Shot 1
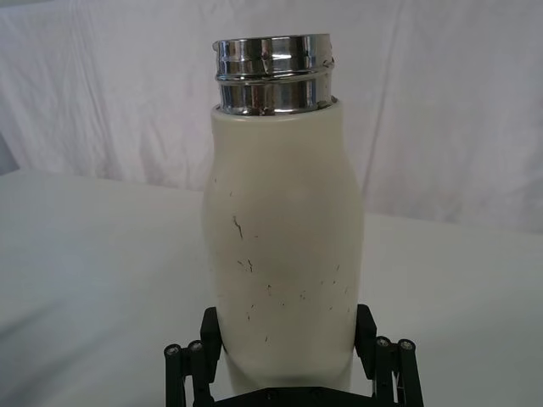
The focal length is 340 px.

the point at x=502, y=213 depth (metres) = 0.451
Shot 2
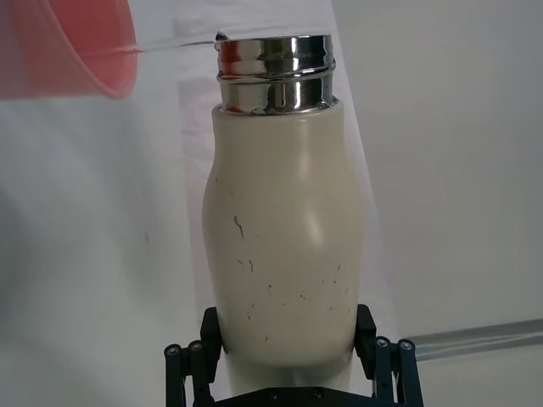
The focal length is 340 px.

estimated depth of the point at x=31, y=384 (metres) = 0.165
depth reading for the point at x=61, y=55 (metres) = 0.090
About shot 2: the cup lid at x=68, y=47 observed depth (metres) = 0.088
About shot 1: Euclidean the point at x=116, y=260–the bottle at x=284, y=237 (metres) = 0.344
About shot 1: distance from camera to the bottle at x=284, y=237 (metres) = 0.118
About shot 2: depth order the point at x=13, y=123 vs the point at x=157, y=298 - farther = point at x=157, y=298
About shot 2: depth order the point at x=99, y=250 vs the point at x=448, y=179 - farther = point at x=448, y=179
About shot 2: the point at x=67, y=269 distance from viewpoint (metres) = 0.205
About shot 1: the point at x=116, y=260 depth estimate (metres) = 0.399
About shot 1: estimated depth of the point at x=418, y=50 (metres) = 0.404
